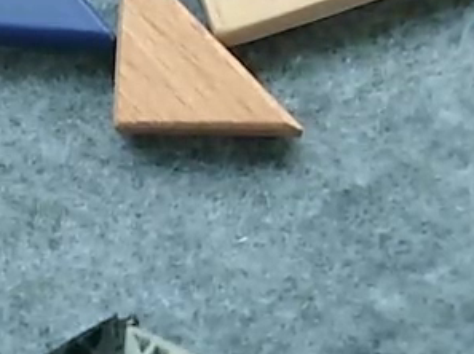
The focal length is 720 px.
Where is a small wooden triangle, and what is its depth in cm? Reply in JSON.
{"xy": [182, 83], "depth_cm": 13.0}
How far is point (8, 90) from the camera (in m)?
0.144
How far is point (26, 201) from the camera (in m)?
0.141
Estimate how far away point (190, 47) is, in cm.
13.0
